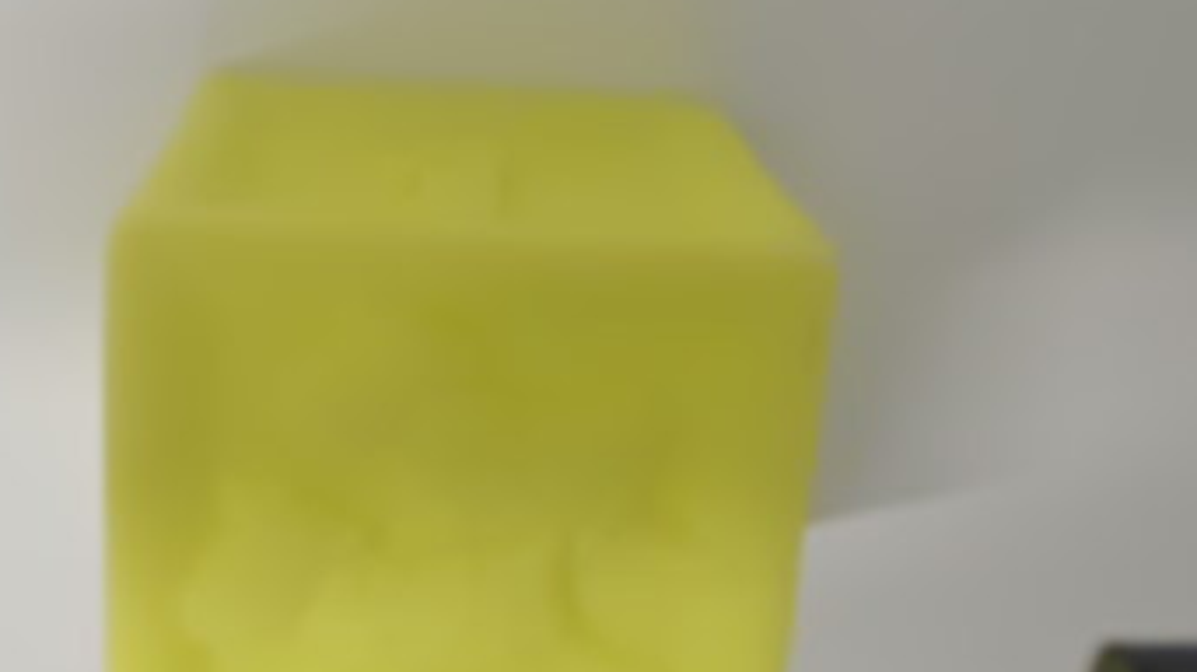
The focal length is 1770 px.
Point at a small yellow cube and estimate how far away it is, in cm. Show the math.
Position in the image: (470, 355)
Edges: (109, 460), (805, 490)
Span in the image = √((805 − 109)² + (490 − 460)²) = 697 px
Real span ≈ 5.4 cm
Depth = focal length × real span / span in the image = 1770 × 5.4 / 697 = 13.7 cm
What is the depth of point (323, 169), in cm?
14.9
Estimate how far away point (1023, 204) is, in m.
0.186
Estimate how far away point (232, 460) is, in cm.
13.6
